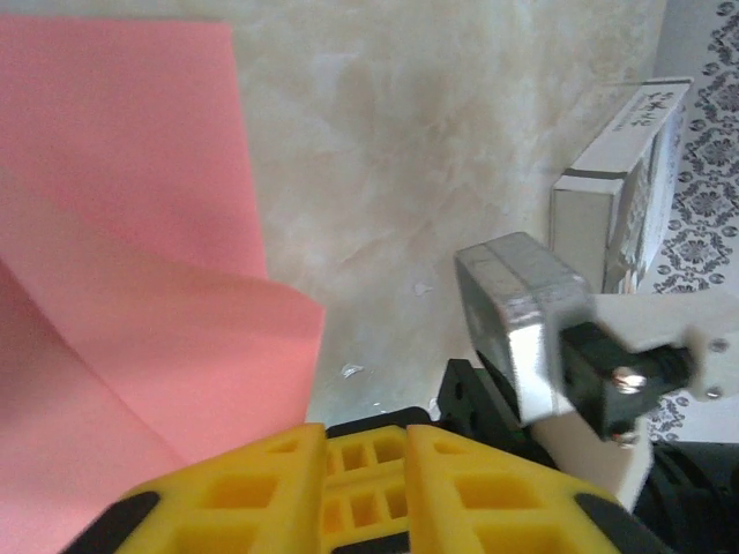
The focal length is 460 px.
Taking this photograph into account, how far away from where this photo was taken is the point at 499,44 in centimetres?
21.3

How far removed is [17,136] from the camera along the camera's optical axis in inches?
3.28

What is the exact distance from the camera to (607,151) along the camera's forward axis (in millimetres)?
340

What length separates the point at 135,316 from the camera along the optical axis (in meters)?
0.108

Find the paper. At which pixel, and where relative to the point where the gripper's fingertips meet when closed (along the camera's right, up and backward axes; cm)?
(128, 287), offset (-5.5, 3.3, -1.1)

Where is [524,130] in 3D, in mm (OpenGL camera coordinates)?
(93, 86, -258)

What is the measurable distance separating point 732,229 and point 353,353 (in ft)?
1.860

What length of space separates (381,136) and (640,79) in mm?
409

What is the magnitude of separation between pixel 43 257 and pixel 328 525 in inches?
3.98

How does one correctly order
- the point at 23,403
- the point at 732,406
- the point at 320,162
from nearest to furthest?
1. the point at 23,403
2. the point at 320,162
3. the point at 732,406

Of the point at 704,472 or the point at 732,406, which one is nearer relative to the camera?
the point at 704,472

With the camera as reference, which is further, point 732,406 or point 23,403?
point 732,406

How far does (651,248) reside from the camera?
47.4cm

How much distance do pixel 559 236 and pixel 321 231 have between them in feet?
0.770

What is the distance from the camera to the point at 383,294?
186 mm

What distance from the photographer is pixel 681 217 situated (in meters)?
0.555

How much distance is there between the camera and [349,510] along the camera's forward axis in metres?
0.131

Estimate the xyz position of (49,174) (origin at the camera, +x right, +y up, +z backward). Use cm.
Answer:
(-6.1, 2.1, -8.8)
